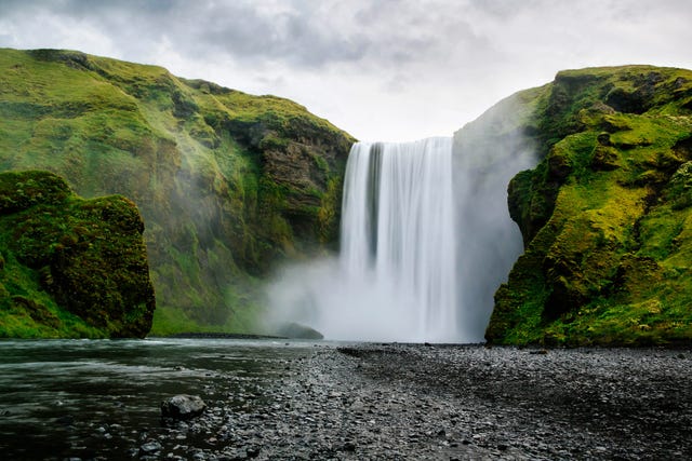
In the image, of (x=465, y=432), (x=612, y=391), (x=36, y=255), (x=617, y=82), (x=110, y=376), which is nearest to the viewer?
(x=465, y=432)

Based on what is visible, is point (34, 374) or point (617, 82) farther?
point (617, 82)

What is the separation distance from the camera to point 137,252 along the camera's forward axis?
4353cm

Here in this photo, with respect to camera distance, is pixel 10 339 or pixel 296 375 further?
pixel 10 339

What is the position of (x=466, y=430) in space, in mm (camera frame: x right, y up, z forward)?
(2350, -3899, 8188)

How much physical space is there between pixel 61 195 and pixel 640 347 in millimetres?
50852

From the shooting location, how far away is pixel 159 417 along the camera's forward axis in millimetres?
8359

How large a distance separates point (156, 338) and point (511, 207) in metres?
48.2

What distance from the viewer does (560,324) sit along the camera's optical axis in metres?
33.5

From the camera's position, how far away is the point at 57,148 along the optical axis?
6212 centimetres

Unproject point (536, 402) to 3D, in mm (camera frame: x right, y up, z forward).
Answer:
(4970, -4477, 10938)

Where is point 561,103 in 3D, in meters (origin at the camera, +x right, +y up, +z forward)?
(34.54, 20.43, 67.25)

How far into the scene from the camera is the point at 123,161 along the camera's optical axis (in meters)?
66.4

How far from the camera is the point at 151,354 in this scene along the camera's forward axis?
23656 millimetres

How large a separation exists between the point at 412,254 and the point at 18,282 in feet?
187

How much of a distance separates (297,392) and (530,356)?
52.5 ft

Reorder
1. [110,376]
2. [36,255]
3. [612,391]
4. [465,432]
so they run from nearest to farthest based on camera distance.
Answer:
[465,432] → [612,391] → [110,376] → [36,255]

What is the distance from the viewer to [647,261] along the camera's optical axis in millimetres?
32250

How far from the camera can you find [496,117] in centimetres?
7669

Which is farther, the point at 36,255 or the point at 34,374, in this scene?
the point at 36,255

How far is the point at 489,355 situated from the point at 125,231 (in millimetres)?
37475

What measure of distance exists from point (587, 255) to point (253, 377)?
32115mm

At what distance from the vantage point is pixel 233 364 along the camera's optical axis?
65.2 ft
